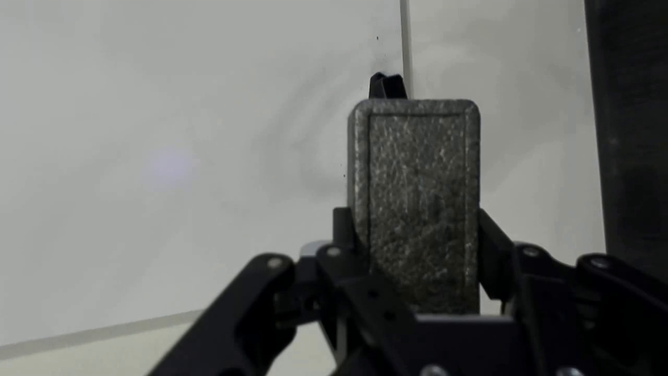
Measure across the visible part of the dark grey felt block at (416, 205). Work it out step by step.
Actual span ~ 4.9 cm
Opposite edges: (349, 205), (478, 206)
Apparent span = sqrt((478 - 349)**2 + (206 - 205)**2) = 129 px
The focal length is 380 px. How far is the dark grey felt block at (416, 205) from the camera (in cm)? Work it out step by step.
Depth = focal length * actual span / apparent span = 380 * 4.9 / 129 = 14.4 cm
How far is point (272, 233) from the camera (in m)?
0.295
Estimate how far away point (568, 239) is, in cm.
75.1
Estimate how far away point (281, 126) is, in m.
0.306
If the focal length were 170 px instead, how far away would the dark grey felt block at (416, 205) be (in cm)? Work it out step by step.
Depth = focal length * actual span / apparent span = 170 * 4.9 / 129 = 6.5 cm
